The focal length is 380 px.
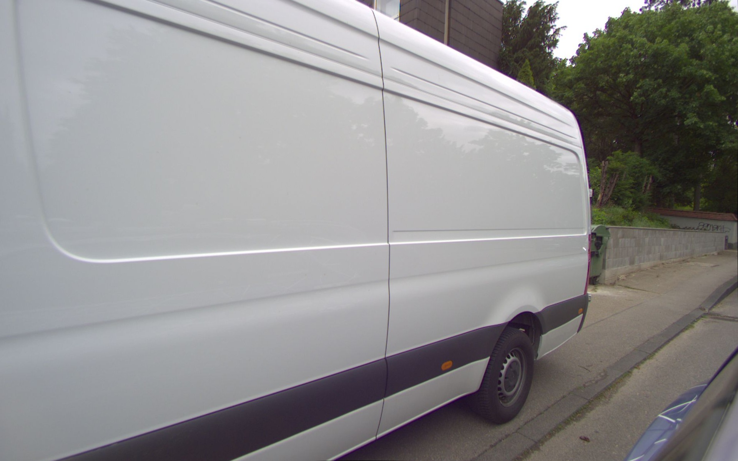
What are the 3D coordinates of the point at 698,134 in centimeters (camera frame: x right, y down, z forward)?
(2074, -548, 2368)

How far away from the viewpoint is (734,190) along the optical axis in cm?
2589

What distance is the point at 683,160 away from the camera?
2223 cm

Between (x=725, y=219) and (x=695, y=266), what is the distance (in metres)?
18.0

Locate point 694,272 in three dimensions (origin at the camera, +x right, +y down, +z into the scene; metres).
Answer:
(9.57, 1.29, 11.04)

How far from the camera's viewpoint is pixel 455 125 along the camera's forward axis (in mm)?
2402

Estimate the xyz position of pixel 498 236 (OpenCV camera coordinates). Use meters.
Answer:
(0.92, 0.07, 2.63)

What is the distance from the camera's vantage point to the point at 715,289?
8.78m

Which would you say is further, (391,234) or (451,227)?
(451,227)

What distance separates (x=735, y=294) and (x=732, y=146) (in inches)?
575

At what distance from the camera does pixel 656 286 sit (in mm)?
9091

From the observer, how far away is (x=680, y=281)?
9.56m

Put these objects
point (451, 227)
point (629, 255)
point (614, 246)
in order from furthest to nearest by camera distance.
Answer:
point (629, 255) > point (614, 246) > point (451, 227)

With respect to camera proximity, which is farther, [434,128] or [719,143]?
[719,143]

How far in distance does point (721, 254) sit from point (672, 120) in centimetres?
1133

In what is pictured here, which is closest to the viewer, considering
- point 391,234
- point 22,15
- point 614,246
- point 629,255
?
point 22,15

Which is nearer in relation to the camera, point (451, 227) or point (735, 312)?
point (451, 227)

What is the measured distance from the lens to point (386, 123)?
1.70 metres

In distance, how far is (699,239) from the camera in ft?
55.9

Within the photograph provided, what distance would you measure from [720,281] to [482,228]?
10.8 m

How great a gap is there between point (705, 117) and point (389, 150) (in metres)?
25.7

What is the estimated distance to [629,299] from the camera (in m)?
7.38

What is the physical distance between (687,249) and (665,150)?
10.3 m
